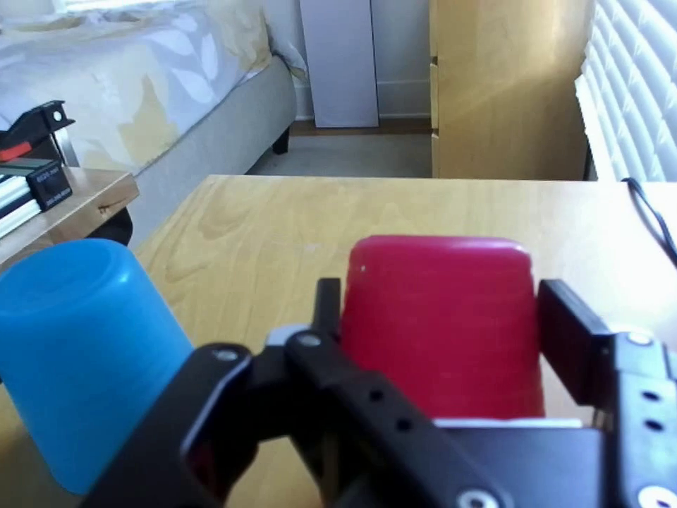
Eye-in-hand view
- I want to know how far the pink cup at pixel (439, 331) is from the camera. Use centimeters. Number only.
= 14.3
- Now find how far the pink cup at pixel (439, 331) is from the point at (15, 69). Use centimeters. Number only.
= 142.8
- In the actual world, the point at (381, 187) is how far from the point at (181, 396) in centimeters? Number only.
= 30.7
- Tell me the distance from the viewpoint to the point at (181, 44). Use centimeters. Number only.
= 164.4
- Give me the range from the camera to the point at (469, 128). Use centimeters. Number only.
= 173.6
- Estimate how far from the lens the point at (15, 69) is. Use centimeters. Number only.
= 123.6
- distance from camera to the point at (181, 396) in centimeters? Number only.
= 10.0
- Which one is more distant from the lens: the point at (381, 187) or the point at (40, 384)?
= point at (381, 187)
